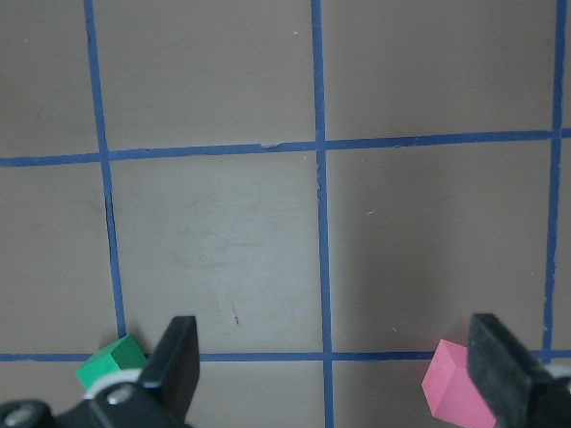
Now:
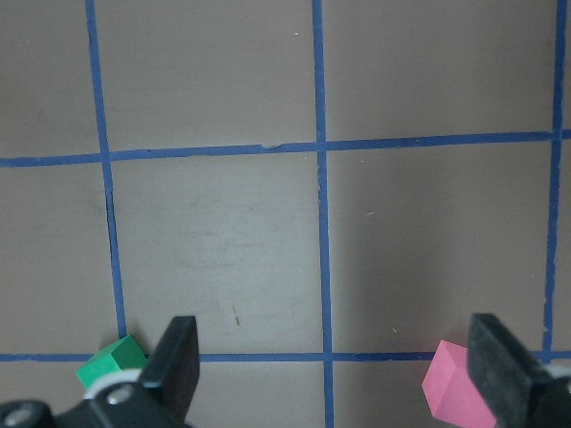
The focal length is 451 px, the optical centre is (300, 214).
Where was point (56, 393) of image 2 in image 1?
[56, 393]
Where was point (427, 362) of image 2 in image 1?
[427, 362]
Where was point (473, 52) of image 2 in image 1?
[472, 51]
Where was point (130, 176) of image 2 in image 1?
[129, 176]
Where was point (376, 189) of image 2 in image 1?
[376, 188]
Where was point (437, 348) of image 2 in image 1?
[437, 347]
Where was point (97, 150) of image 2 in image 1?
[96, 150]
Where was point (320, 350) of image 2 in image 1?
[320, 350]
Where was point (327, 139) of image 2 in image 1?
[326, 138]
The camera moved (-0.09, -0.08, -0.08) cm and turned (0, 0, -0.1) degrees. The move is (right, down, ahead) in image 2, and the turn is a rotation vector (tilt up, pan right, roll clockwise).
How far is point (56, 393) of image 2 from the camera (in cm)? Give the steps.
In image 1: (56, 393)
Lens distortion: small
Without the rotation = (56, 393) rotated by (0, 0, 0.1) degrees = (56, 393)
Parallax in x = 56 - 56 = 0 px, too small to triangulate
Depth by eye ≈ 54.6 cm
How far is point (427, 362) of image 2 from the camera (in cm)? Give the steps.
In image 1: (427, 362)
Lens distortion: small
Without the rotation = (427, 362) rotated by (0, 0, 0.1) degrees = (427, 362)
Parallax in x = 427 - 427 = 0 px, too small to triangulate
Depth by eye ≈ 50.4 cm
